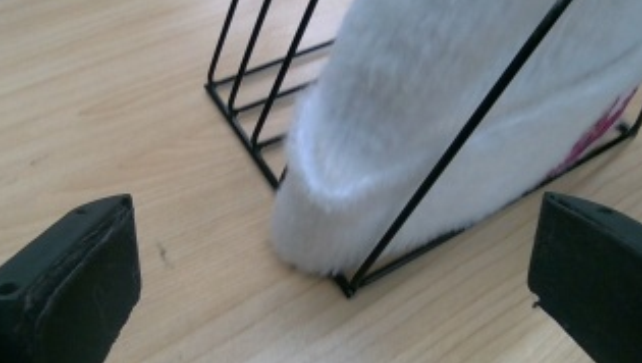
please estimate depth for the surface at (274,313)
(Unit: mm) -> It's about 185 millimeters away.
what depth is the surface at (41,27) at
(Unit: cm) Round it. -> The surface at (41,27) sits about 31 centimeters away.
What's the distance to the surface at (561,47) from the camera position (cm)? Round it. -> That's 15 centimeters.
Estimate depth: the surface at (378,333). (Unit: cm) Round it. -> Roughly 18 centimeters from the viewpoint.
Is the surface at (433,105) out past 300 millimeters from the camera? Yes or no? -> No
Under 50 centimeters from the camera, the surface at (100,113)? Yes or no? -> Yes
